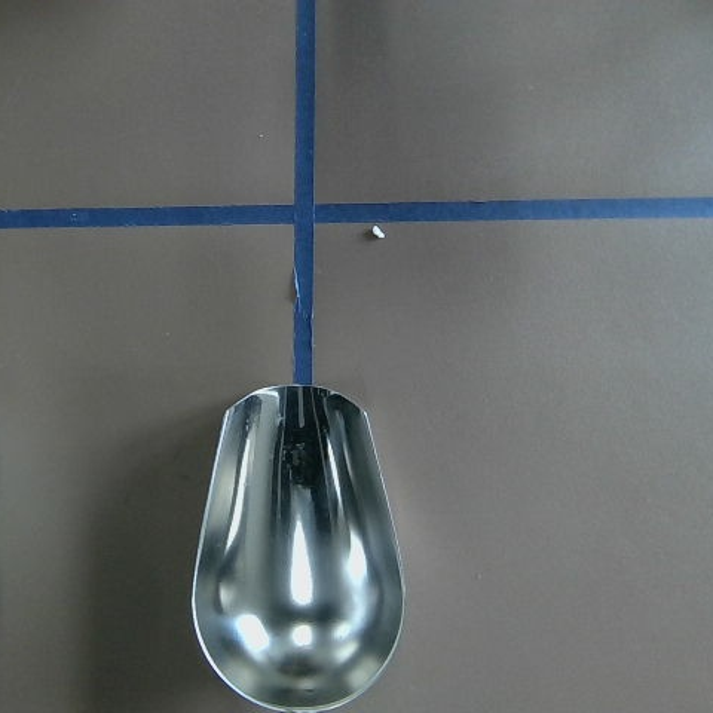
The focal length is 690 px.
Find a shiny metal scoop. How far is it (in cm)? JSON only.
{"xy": [296, 583], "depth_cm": 32.8}
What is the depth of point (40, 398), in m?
0.369
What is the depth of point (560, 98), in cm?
34.9
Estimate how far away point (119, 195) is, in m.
0.368
